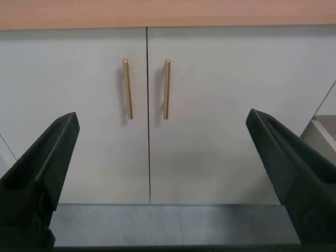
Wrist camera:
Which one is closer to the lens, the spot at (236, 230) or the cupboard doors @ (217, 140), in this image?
The cupboard doors @ (217, 140).
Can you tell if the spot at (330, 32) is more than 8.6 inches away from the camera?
Yes.
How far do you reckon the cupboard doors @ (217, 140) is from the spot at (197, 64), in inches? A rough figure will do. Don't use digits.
Nine inches.
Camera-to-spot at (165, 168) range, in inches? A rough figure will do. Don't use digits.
Twenty-six inches.
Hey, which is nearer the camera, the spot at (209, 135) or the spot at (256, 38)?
The spot at (256, 38).
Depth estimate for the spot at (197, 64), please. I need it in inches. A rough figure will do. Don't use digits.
Seventeen inches.
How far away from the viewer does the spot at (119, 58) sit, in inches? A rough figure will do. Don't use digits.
Sixteen inches.
